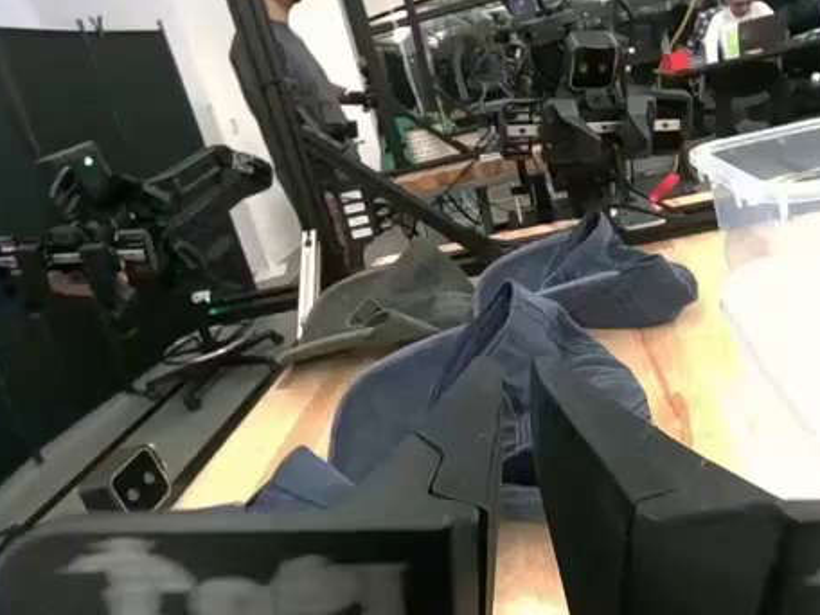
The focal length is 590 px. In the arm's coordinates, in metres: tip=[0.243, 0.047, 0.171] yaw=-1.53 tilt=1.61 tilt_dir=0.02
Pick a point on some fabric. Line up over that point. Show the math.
Fabric: pixel (617, 285)
Spot straight below the gripper: below the picture
Gap right in the picture ≈ 0.092 m
Gap up in the picture ≈ 0.405 m
Picture right, in the arm's axes = (cos(yaw), sin(yaw)) = (cos(-1.53), sin(-1.53)) = (0.041, -0.999)
Picture up, in the arm's axes = (-sin(yaw), cos(yaw)) = (0.999, 0.041)
Move = gap right × picture right + gap up × picture up = 0.092 × (0.041, -0.999) + 0.405 × (0.999, 0.041) = (0.408, -0.075) m
New position = tip + move = (0.243, 0.047) + (0.408, -0.075) = (0.651, -0.028) m
Length of the move = √(0.408² + (-0.075)²) = 0.415 m
Lined up before the move (within 0.02 m)? 0.415 ≥ 0.02, so no
